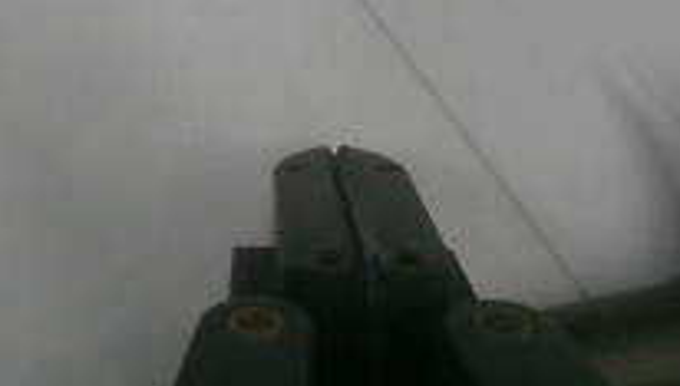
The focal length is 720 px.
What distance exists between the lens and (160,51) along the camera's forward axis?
118 mm

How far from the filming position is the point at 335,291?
0.076 metres

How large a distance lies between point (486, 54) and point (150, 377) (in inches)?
2.90

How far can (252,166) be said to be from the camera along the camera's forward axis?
0.377ft

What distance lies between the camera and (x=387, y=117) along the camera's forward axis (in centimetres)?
11.6

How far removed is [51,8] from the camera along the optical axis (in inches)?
4.71

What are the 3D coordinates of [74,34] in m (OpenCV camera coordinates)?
(-0.046, -0.027, 0.119)

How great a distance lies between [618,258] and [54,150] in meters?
0.091

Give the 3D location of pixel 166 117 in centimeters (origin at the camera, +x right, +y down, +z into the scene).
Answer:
(-2.9, -1.3, 11.6)

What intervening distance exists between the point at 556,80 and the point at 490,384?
0.066 meters

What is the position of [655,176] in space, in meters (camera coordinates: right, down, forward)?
(0.047, -0.003, 0.113)

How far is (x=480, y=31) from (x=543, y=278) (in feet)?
0.131

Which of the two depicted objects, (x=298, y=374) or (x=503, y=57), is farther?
(x=503, y=57)

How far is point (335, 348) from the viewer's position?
0.077m

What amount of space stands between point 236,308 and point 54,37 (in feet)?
0.235

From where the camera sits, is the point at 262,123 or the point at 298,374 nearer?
the point at 298,374

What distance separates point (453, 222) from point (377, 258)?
0.038m

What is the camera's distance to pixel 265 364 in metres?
0.064

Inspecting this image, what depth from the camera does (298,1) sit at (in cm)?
11.9

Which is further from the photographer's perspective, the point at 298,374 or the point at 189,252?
the point at 189,252

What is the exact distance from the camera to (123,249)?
0.373 feet
